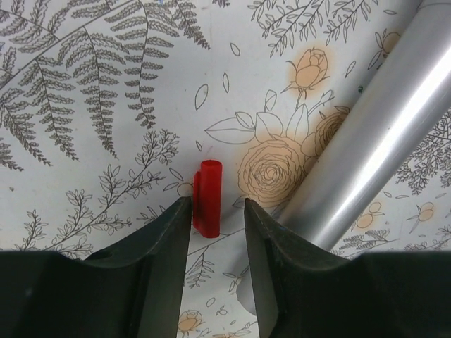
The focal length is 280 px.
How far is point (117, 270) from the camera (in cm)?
4.7
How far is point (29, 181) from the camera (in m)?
0.131
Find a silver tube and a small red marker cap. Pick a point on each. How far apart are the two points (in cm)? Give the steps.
Silver tube: pixel (406, 98), depth: about 11.7 cm
Small red marker cap: pixel (207, 179), depth: about 13.7 cm
Offset in the image plane: about 9.3 cm
Depth offset = 13.7 - 11.7 = 2.0 cm
Total distance = sqrt(offset in the image plane^2 + depth offset^2) = sqrt(9.3^2 + 2.0^2) = 9.5 cm
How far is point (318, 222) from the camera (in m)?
0.137
